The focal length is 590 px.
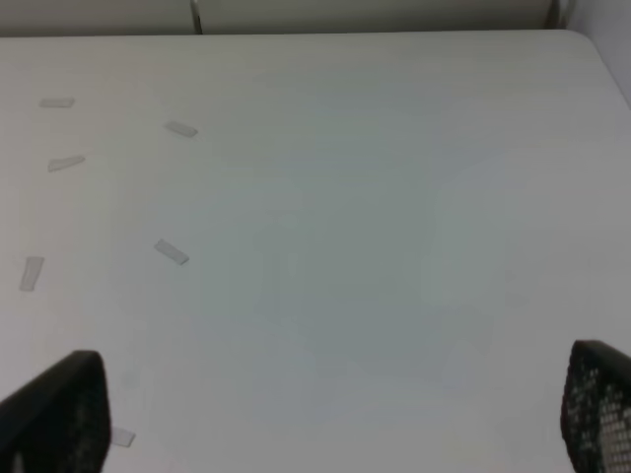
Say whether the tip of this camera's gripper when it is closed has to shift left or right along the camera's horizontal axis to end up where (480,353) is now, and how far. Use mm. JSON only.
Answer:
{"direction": "right", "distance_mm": 111}

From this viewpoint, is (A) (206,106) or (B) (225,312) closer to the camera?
(B) (225,312)

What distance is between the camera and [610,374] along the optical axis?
0.103 metres

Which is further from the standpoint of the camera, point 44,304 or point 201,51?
point 201,51

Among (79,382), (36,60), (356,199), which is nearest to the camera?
(79,382)

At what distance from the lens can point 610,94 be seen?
0.606 m

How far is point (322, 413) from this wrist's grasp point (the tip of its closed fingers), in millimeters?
277

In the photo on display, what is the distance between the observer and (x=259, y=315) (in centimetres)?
43.4

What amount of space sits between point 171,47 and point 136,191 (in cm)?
23.6

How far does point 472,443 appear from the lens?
370mm

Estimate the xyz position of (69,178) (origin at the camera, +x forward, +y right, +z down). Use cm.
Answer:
(54.0, -22.0, -5.5)

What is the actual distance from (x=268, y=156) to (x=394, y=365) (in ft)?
0.792

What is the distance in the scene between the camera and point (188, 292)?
0.450 meters

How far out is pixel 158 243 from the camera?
48.1 cm

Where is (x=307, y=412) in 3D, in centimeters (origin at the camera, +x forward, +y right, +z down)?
(38.6, -0.4, 11.2)

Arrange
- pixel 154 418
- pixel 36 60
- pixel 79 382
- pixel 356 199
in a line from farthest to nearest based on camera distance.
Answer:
pixel 36 60 > pixel 356 199 > pixel 154 418 > pixel 79 382

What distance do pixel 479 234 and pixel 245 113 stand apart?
0.264 m

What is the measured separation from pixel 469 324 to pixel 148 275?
244 millimetres

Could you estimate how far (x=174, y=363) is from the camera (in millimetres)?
412

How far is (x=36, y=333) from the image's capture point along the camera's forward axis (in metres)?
0.431

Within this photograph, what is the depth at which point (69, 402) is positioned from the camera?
0.333 feet

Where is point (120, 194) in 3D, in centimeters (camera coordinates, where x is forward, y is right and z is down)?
(52.5, -16.9, -4.0)

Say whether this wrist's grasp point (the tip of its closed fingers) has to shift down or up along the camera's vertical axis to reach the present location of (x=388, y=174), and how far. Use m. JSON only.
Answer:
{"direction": "up", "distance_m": 0.089}

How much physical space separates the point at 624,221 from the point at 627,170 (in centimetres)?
6.5

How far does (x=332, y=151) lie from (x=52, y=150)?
265 millimetres

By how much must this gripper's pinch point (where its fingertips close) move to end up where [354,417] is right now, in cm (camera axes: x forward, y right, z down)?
(26.3, 2.2, 8.3)

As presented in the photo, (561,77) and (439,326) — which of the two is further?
(561,77)
